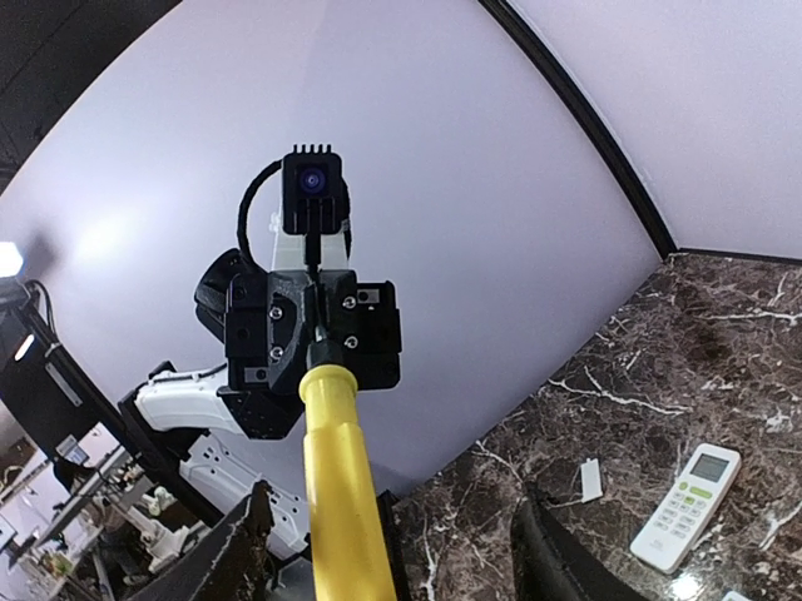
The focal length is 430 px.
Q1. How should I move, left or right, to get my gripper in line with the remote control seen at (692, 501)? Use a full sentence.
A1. Aligning the TCP with the remote control seen at (692, 501) requires a shift to the right.

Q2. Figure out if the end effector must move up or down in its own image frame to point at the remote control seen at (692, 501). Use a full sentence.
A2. To aim directly at the remote control seen at (692, 501), the end effector must shift, in its own camera frame, down.

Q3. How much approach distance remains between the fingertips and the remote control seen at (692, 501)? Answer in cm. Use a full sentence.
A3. Counting only the direction the gripper points, the remote control seen at (692, 501) is ahead of the jaw tips by 13.6cm.

